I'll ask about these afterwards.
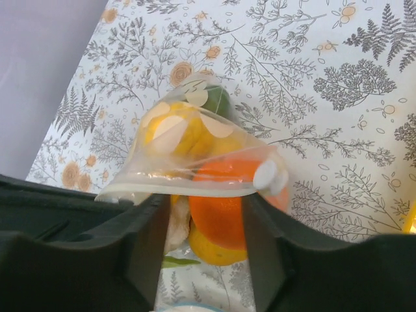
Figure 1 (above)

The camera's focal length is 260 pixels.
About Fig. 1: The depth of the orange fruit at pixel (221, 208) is 16.0 centimetres.
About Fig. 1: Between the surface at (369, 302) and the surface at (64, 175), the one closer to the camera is the surface at (369, 302).
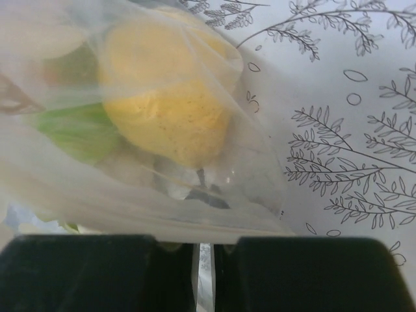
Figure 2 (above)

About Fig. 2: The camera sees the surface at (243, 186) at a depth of 16.9 centimetres.
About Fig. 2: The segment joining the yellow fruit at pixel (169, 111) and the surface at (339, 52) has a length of 9.4 centimetres.
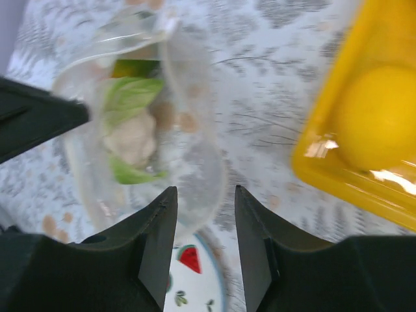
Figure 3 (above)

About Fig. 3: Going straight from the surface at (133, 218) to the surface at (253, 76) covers 24.0 centimetres.
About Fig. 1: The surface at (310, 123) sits 28.0 centimetres from the camera.
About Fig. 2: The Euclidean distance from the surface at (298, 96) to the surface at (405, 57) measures 4.9 centimetres.
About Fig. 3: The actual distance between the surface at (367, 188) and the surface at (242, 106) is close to 15.1 centimetres.
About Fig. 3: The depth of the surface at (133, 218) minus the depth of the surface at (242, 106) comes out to -20.1 centimetres.
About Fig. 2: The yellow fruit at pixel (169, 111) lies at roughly 14.7 centimetres from the camera.
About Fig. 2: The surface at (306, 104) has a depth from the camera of 14.0 centimetres.
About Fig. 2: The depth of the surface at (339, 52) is 12.7 centimetres.
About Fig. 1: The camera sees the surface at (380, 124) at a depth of 25.0 centimetres.
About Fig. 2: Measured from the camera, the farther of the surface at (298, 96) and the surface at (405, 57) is the surface at (298, 96).
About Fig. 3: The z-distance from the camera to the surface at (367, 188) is 22.9 centimetres.
